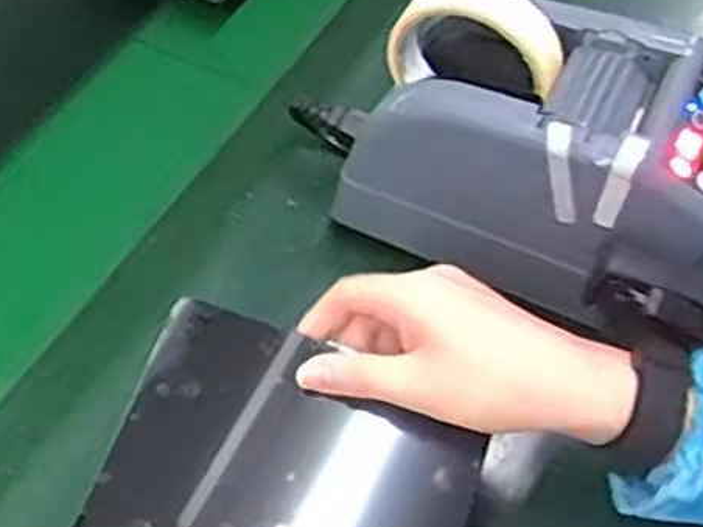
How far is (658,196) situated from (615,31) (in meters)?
0.104

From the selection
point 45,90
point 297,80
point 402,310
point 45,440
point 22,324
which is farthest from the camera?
point 45,90

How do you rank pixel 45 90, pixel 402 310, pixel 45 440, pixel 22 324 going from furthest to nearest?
1. pixel 45 90
2. pixel 22 324
3. pixel 45 440
4. pixel 402 310

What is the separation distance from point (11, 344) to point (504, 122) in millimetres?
332

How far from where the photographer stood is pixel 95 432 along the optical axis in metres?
0.540

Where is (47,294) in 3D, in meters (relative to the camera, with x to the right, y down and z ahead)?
(-0.193, 0.020, 0.598)

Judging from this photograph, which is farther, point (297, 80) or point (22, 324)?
point (297, 80)

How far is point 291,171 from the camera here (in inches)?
25.49

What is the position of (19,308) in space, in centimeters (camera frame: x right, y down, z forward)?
(-21.2, 2.9, 60.0)

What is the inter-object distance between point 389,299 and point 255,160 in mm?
247

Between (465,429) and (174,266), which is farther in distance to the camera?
(174,266)

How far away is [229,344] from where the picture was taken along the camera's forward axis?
465mm

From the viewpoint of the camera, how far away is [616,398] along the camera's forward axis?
423mm

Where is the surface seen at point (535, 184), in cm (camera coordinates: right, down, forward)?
(9.5, -4.1, 50.1)

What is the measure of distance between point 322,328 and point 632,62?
22.3 centimetres

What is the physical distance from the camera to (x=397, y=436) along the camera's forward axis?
441 mm

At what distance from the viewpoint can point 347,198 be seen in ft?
1.887

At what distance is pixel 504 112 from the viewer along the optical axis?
1.594ft

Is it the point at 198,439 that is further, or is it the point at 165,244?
the point at 165,244

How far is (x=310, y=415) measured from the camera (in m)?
0.449

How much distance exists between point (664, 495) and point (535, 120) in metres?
0.188

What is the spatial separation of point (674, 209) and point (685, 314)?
62 millimetres

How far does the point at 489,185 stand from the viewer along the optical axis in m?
0.516
